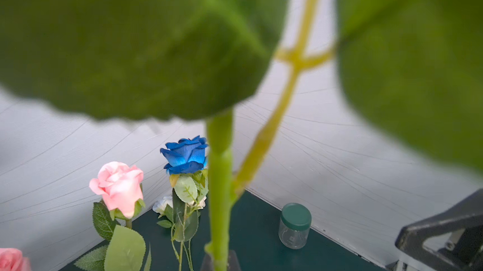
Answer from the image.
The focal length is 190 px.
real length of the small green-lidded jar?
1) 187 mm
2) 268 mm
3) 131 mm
3
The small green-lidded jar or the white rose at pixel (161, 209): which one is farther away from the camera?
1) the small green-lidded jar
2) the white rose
2
